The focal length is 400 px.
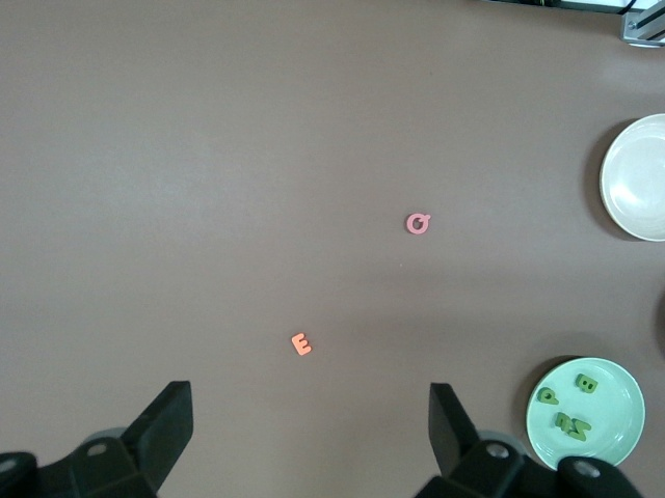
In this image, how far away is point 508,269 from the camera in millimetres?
650

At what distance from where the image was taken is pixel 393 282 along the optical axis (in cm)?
63.8

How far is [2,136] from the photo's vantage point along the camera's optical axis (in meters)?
0.586

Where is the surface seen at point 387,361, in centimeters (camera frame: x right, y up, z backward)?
(8.2, -17.4, -64.6)

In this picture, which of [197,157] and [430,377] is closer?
[197,157]

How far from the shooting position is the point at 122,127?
59.6 cm

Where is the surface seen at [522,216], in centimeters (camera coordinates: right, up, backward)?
(30.0, 6.0, -64.5)

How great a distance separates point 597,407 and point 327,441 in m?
0.455

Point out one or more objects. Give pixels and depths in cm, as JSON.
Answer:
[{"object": "green plate", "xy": [622, 417], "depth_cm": 66.7}]

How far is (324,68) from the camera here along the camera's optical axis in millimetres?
610

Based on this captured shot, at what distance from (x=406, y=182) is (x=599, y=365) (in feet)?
1.440

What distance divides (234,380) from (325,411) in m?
0.154

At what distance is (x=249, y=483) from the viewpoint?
64.6 cm

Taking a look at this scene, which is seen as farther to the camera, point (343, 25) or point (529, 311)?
point (529, 311)

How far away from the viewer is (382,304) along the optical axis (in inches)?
25.19

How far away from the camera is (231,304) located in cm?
62.5

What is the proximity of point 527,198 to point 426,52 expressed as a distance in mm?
280
